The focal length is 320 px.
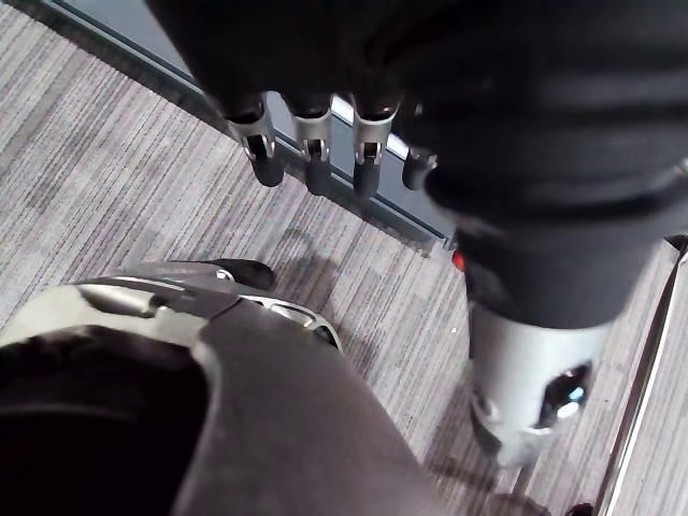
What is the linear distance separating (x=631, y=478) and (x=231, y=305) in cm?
91.1

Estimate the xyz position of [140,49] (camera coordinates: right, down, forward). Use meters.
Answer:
(-0.272, -0.277, 0.414)

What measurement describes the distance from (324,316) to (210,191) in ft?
0.946

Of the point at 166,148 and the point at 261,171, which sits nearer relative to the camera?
the point at 261,171

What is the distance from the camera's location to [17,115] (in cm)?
49.5

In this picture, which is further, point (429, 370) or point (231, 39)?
point (429, 370)

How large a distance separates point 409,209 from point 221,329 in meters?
0.371

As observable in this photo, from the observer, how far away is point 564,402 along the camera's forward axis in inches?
3.49

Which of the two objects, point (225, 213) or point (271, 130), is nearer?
point (271, 130)

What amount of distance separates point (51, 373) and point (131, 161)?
528 mm

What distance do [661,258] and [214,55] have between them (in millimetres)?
1004

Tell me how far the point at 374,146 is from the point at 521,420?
0.127 m

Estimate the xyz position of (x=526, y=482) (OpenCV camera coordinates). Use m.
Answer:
(0.334, 0.416, 0.630)

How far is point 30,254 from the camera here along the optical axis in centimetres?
49.2

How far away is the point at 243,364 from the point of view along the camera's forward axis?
0.115 meters

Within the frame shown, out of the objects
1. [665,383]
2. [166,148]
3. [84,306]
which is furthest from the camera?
[665,383]

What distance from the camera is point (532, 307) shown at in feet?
0.238

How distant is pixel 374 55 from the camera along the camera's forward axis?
2.46 inches

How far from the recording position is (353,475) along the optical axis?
91mm

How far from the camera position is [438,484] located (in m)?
0.591

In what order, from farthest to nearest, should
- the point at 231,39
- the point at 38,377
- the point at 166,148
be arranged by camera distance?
the point at 166,148 > the point at 38,377 > the point at 231,39

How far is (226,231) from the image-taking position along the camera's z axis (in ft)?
1.818

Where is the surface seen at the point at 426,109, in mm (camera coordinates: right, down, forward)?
(14, -30, 61)
